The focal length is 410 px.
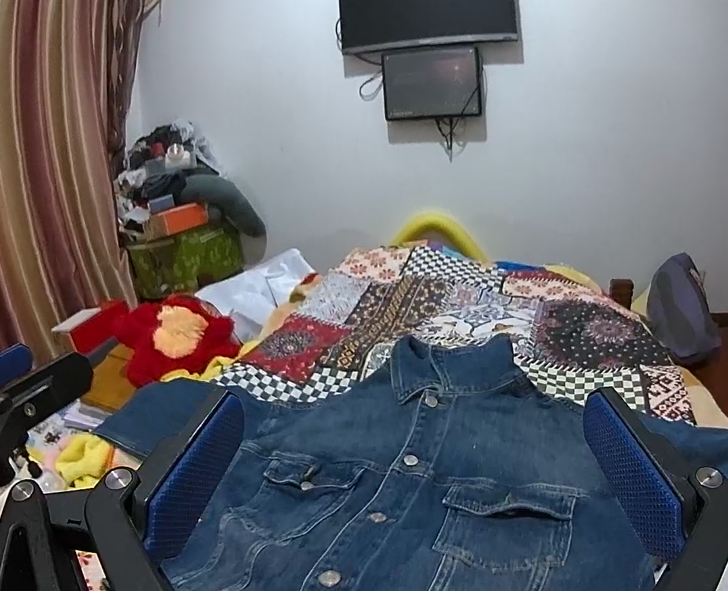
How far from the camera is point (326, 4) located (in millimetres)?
1504

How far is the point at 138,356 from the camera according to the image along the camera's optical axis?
29.85 inches

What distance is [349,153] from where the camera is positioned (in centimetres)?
176.8

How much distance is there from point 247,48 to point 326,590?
7.037 feet

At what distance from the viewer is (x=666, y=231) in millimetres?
1406

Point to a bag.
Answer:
[680,315]

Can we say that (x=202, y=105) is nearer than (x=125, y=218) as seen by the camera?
No

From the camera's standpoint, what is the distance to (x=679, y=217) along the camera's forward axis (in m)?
1.36

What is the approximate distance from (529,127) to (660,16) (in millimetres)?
838

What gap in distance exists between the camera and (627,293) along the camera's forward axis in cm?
97.1

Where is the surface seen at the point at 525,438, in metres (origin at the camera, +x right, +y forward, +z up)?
(0.194, 0.446, -0.180)

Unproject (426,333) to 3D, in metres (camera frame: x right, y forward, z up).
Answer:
(0.107, 0.693, -0.067)

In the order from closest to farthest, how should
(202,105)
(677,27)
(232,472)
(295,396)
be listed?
1. (232,472)
2. (295,396)
3. (677,27)
4. (202,105)

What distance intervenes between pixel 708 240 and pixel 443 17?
155.7 centimetres

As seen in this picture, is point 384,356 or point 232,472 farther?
point 384,356

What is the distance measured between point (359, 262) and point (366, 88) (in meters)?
1.01

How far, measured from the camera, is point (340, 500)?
40.0cm

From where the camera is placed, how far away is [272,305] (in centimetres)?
116.3
